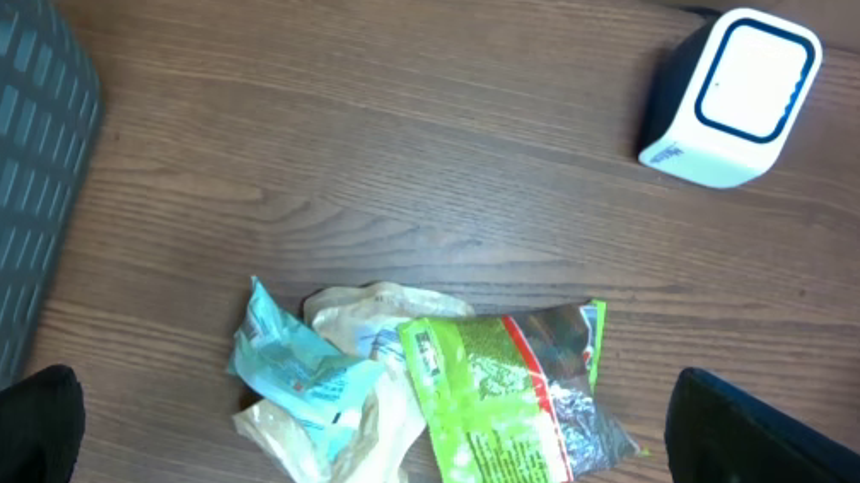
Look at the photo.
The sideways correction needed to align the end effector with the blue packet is 1.4 inches left.
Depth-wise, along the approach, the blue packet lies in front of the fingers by 8.3 inches.
